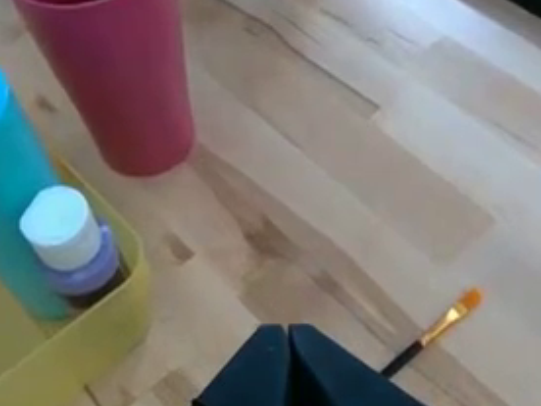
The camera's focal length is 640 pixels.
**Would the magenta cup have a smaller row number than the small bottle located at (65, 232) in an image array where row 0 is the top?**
yes

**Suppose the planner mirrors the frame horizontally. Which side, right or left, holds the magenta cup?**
right

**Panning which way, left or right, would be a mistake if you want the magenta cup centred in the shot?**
right

